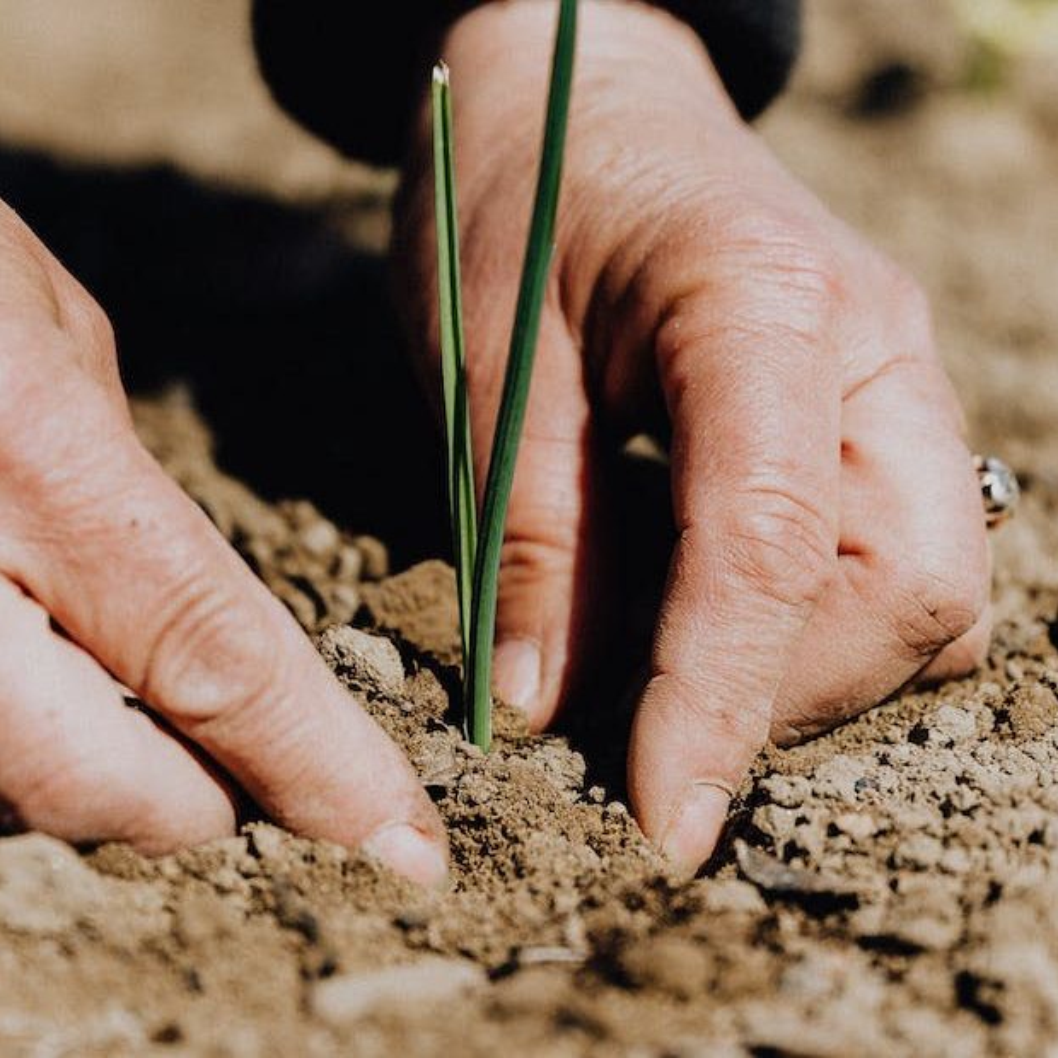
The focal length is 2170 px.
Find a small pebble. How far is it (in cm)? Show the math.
Position in the image: (395, 988)
Endpoints: (309, 1004), (483, 973)
Size in pixels = sqrt((483 - 309)**2 + (1004 - 973)**2) = 177 px
Real size ~ 2.1 cm
Depth = focal length * real size / size in pixels = 2170 * 2.1 / 177 = 25.7 cm
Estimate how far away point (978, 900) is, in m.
0.28
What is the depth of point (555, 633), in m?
0.33
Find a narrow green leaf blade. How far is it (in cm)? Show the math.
Position in the image: (453, 355)
Endpoints: (437, 69), (468, 668)
Size in pixels = sqrt((468 - 437)**2 + (668 - 69)**2) = 600 px
Real size ~ 8.2 cm
Depth = focal length * real size / size in pixels = 2170 * 8.2 / 600 = 29.7 cm
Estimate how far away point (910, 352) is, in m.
0.34
